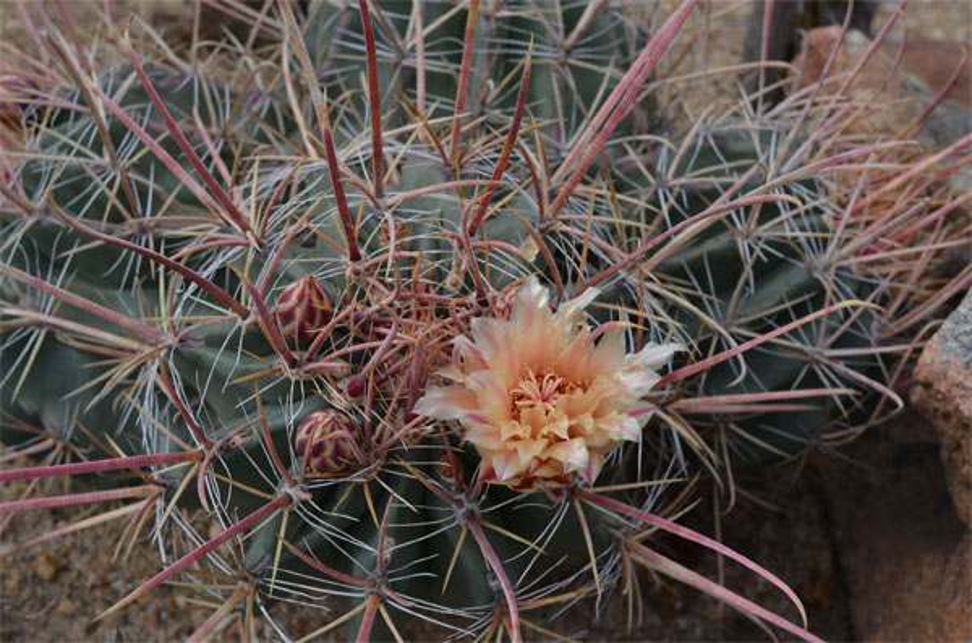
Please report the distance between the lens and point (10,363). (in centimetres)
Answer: I'd say 50.1 centimetres.
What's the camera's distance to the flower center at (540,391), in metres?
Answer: Around 0.358 metres.
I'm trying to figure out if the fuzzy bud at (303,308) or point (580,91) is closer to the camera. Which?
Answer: the fuzzy bud at (303,308)
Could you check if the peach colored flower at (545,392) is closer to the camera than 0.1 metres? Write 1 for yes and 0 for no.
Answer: 0
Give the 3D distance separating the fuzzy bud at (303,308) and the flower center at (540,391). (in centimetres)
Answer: About 6.9 centimetres apart.
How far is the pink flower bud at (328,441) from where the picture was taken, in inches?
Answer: Its depth is about 14.7 inches.
